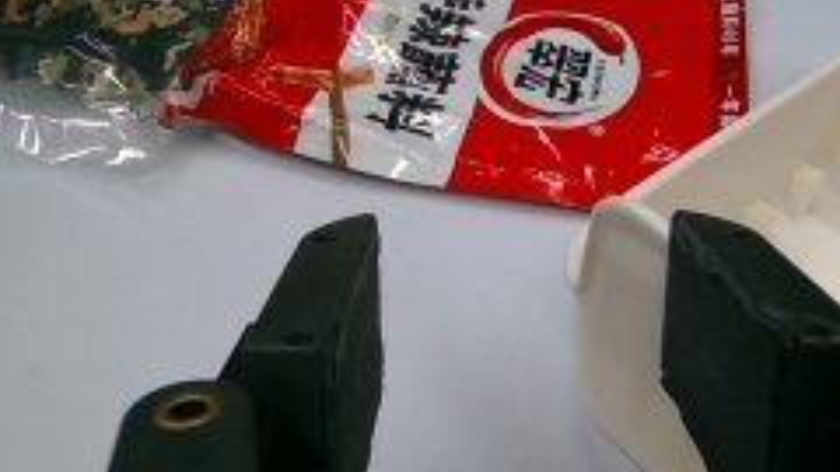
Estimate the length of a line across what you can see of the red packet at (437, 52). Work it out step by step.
True size: about 19.9 cm
Edge pixels: (221, 25), (745, 92)
Size in pixels = sqrt((745 - 221)^2 + (92 - 25)^2) = 528 px
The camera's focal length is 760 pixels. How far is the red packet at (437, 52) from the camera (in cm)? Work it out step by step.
Depth = focal length * true size / size in pixels = 760 * 19.9 / 528 = 28.6 cm
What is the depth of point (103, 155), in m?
0.283
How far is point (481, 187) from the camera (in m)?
0.262
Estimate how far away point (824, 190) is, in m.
0.251
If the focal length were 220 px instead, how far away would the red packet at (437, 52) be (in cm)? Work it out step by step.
Depth = focal length * true size / size in pixels = 220 * 19.9 / 528 = 8.3 cm
